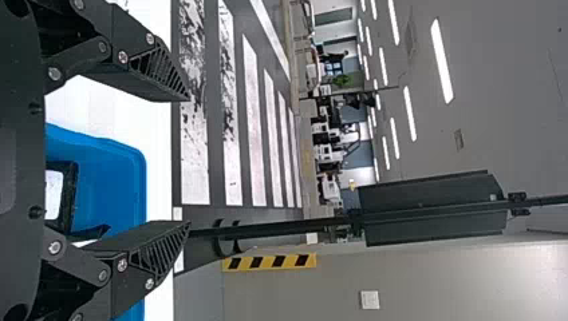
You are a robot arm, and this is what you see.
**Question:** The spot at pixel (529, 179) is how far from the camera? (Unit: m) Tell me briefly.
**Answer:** 2.48 metres or so.

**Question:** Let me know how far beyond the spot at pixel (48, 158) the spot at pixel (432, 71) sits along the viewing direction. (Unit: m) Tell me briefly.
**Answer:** Close to 4.13 metres.

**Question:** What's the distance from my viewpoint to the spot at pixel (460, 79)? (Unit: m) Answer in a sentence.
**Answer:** It's roughly 3.62 metres from the lens.

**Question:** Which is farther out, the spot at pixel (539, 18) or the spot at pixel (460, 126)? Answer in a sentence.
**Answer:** The spot at pixel (460, 126) is deeper.

